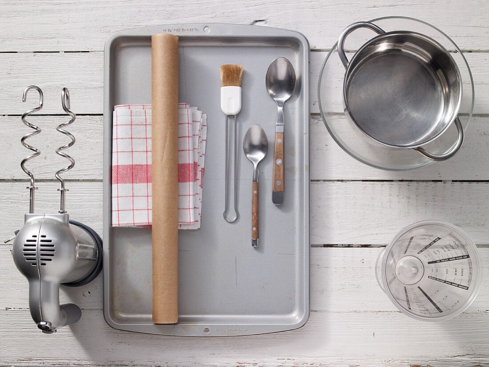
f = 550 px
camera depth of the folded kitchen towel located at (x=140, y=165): 76.5 cm
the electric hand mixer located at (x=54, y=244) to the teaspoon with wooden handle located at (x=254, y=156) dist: 28.9 cm
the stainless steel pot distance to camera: 73.0 cm
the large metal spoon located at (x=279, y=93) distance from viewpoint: 78.0 cm
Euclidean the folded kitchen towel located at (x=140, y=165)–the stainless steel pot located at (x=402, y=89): 36.9 cm
